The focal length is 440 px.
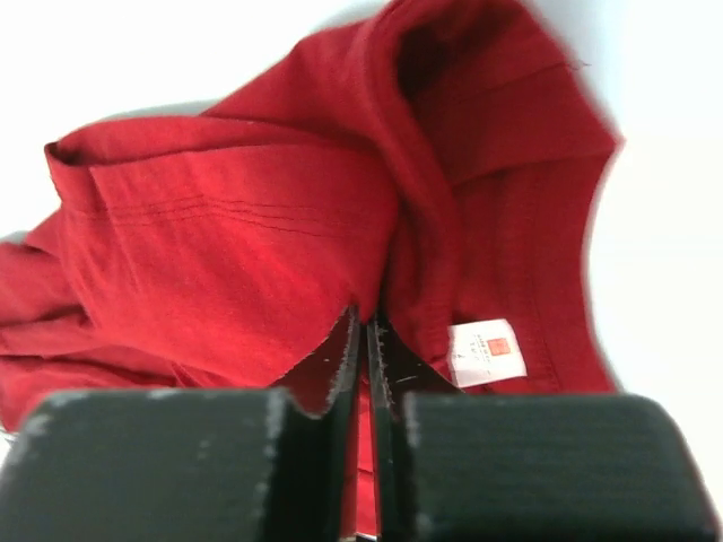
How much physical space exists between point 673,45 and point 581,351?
93mm

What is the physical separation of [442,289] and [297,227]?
0.054 meters

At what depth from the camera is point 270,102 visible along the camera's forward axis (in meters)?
0.147

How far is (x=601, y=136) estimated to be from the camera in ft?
0.371

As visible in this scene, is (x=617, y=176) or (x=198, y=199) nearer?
(x=617, y=176)

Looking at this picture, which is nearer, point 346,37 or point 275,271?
point 346,37

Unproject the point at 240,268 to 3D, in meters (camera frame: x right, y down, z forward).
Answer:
(-0.054, -0.001, 0.182)

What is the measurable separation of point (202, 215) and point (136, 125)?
0.044 m

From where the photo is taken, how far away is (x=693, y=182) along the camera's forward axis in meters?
0.108

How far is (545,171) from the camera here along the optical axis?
12.6 cm

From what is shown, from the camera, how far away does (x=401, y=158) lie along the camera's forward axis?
12.8 centimetres

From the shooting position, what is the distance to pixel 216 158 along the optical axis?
15.9 cm

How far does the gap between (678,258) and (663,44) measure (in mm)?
55

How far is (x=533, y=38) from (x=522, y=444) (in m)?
0.108

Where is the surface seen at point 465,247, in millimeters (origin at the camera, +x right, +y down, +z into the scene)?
(32, -7, 147)

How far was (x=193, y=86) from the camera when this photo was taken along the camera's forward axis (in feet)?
0.536

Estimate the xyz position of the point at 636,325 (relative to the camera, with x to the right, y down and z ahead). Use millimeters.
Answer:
(83, 17, 135)

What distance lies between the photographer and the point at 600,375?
15.0cm

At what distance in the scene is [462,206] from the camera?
14.0 cm

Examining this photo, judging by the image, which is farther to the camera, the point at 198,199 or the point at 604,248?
the point at 198,199
